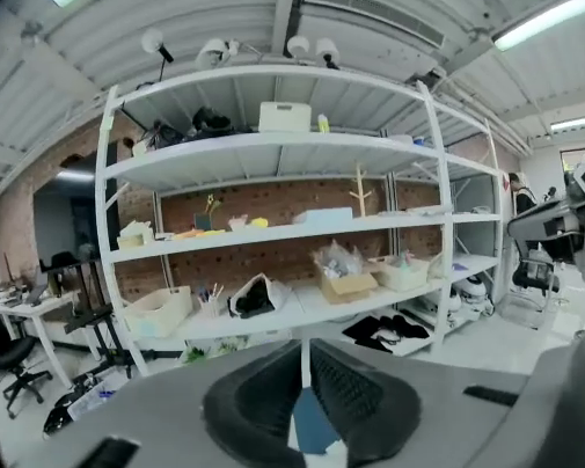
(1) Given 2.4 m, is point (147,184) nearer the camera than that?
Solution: yes
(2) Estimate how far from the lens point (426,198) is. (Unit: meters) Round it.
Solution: 1.60 m
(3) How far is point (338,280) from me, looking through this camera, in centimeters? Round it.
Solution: 78 cm
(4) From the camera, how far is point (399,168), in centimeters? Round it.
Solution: 124 cm
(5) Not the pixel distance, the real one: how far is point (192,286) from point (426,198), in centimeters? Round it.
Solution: 243 cm
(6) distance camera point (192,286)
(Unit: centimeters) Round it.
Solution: 129 cm
